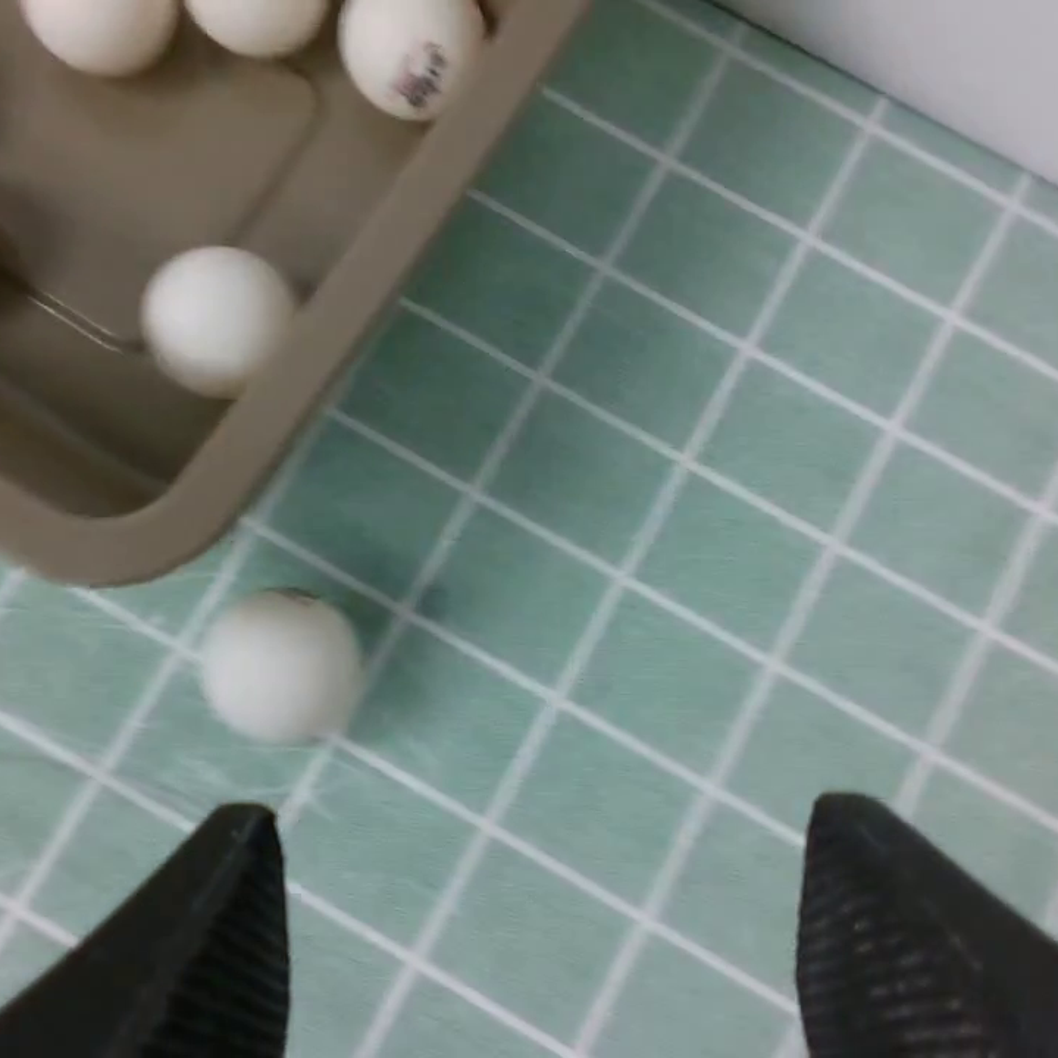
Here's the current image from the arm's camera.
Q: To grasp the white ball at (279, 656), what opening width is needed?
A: 4.0 cm
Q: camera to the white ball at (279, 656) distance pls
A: 32.4 cm
